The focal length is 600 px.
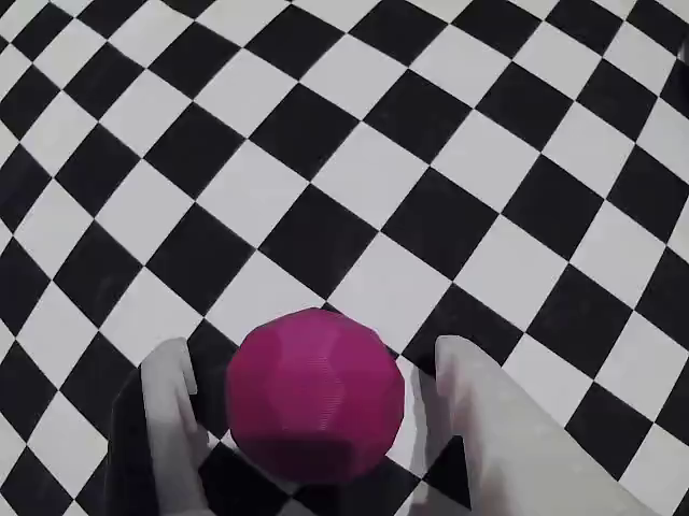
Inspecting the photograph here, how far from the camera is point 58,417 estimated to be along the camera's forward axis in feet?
0.391

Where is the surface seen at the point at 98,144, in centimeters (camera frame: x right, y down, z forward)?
(-7.8, -2.9, 13.9)

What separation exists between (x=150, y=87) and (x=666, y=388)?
155 millimetres

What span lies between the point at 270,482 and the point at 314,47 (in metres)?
0.109

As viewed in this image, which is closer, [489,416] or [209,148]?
[489,416]

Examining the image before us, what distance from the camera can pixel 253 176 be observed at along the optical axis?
13.8 centimetres

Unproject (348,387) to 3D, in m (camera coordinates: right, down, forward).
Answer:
(-0.006, 0.022, 0.095)

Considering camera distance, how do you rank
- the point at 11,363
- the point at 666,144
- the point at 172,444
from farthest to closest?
the point at 666,144
the point at 11,363
the point at 172,444

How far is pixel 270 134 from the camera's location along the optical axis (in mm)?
141

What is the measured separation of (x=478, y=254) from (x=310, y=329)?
0.161 feet

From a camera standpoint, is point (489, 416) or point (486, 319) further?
point (486, 319)

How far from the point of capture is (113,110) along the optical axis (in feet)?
0.466

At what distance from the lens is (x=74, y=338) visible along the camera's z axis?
4.92 inches

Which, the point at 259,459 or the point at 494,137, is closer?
the point at 259,459

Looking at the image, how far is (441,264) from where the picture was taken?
0.436 feet

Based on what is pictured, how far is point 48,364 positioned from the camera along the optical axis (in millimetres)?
123

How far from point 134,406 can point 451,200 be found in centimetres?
8.4

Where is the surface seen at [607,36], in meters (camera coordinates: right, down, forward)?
(0.066, -0.065, 0.153)

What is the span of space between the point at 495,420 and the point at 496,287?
0.163 feet

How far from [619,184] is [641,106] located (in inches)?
1.07

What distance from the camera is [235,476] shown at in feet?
0.388

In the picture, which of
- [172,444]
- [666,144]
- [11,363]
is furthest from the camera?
[666,144]

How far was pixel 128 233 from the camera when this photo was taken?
13.3 cm
